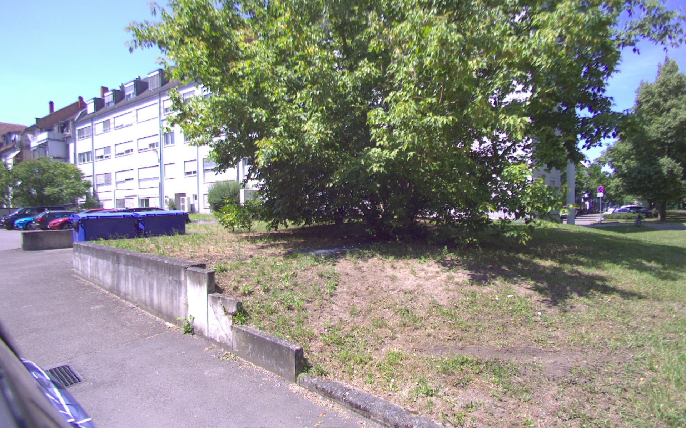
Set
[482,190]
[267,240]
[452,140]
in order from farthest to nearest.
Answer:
[267,240]
[482,190]
[452,140]

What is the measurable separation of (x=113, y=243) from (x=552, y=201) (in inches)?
326

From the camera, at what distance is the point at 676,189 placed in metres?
28.1

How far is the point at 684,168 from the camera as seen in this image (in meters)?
26.9

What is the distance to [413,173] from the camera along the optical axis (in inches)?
238

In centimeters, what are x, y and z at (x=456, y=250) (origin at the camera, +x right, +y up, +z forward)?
(194, -61, 582)

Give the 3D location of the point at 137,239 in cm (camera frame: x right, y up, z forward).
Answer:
(-489, -64, 870)

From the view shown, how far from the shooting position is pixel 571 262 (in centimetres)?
532

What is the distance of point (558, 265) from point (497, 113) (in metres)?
2.53

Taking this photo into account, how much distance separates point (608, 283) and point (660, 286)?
57 centimetres

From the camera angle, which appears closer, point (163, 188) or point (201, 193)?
point (201, 193)

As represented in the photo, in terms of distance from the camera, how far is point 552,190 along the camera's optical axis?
5.25 metres

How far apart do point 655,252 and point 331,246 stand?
5719 mm

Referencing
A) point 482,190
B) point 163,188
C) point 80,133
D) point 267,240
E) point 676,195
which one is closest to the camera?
point 482,190

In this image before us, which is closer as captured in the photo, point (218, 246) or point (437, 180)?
point (437, 180)

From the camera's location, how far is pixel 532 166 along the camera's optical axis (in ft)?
19.2

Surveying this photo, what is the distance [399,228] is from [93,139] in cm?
4970

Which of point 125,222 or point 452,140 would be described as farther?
point 125,222

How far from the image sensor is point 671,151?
28.2 meters

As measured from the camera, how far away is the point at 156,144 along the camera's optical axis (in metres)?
36.3

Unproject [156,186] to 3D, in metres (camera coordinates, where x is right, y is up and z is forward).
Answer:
(-18.42, 2.67, 36.28)

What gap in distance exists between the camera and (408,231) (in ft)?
23.1

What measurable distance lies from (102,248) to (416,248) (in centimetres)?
567
